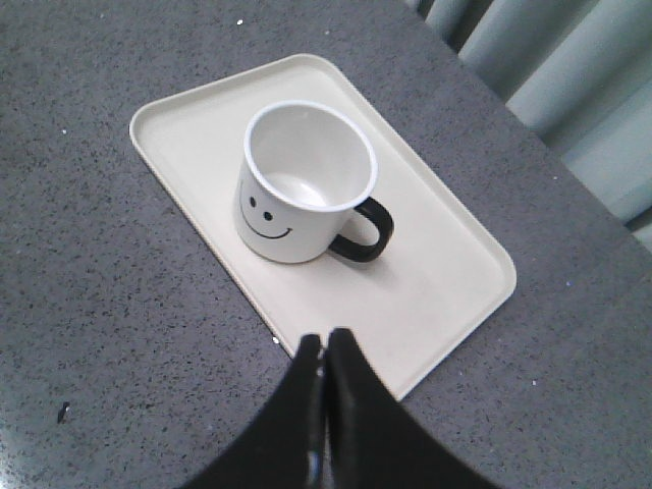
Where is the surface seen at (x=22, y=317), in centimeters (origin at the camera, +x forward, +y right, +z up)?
(32.2, -19.1, -5.4)

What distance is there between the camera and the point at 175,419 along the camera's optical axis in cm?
31.8

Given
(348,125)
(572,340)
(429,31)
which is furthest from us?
(429,31)

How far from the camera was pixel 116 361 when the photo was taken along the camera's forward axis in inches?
12.79

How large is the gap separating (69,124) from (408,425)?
40.9cm

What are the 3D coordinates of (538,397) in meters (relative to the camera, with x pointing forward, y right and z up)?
(0.400, 0.171, -0.131)

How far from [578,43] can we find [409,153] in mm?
201

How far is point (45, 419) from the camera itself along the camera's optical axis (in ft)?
0.977

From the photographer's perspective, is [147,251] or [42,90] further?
[42,90]

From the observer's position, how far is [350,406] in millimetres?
80

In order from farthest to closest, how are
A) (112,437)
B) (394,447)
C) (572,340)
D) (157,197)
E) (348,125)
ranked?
(572,340) → (157,197) → (348,125) → (112,437) → (394,447)

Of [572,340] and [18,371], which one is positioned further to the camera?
[572,340]

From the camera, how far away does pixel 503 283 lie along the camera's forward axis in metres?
0.438

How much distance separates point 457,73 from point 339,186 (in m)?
0.288

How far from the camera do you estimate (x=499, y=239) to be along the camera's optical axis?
47.3 cm

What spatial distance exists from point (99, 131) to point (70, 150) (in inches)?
1.09

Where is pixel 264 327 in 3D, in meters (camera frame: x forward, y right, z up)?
(0.363, -0.042, -0.069)

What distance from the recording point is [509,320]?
0.430m

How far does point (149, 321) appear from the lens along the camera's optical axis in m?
0.343

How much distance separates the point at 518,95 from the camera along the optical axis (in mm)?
576

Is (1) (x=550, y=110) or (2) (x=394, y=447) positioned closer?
(2) (x=394, y=447)

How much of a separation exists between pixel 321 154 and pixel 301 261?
0.275 feet

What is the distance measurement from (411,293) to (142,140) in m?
0.252
